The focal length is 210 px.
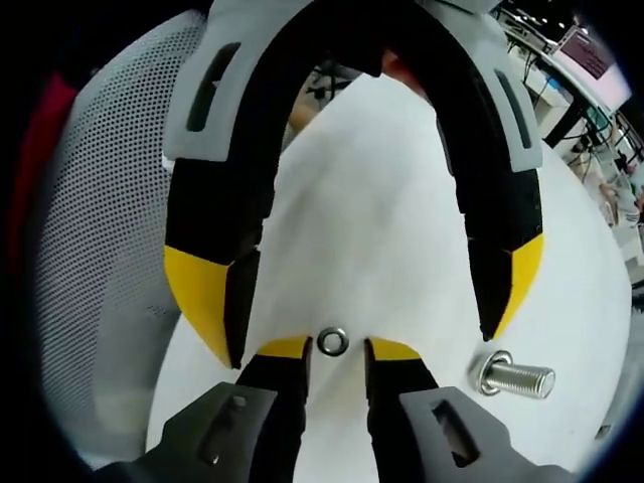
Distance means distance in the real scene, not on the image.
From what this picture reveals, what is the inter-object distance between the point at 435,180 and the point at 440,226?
0.044 metres

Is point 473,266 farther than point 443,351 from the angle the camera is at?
No

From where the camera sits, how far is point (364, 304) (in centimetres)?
13.0

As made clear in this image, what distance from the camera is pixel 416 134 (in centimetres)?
17.9

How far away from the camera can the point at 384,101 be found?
19.7 cm

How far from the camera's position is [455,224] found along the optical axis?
0.481 ft

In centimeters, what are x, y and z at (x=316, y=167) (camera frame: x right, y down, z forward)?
(-1.0, -6.3, 16.4)

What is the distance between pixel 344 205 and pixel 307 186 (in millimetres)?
33

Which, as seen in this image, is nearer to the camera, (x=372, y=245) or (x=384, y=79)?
(x=372, y=245)

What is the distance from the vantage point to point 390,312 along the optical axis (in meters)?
0.128

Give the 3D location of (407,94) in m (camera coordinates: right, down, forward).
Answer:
(0.097, -0.190, 0.205)

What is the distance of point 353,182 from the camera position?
159mm

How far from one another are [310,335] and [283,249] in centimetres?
6.0

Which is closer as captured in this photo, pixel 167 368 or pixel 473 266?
pixel 473 266

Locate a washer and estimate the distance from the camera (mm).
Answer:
(331,341), 122 mm

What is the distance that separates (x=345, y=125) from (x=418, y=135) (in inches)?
2.85

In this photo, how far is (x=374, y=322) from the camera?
0.126 meters

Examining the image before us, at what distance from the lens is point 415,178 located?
6.31 inches
